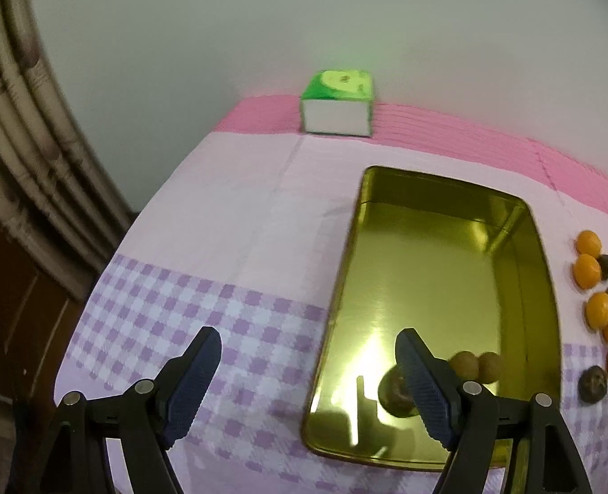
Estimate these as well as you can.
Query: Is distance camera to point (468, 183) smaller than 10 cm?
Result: No.
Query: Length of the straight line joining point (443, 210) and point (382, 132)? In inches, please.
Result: They're about 6.9 in apart.
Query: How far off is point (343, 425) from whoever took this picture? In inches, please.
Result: Depth: 6.3 in.
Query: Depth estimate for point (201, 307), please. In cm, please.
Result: 22.3 cm, roughly.
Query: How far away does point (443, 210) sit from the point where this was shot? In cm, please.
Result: 25.7 cm, roughly.
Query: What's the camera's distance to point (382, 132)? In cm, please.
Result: I'd estimate 36.9 cm.
